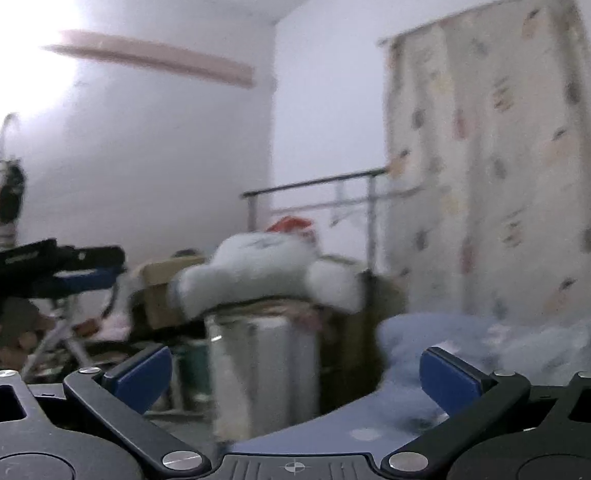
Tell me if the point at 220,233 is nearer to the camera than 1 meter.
No
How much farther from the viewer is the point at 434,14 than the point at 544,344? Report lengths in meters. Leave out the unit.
0.69
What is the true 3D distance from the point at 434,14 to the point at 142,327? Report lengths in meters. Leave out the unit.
2.01
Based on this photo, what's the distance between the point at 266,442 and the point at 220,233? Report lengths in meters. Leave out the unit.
1.42
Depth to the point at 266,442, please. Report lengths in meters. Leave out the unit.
1.01
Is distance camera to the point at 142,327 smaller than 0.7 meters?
No
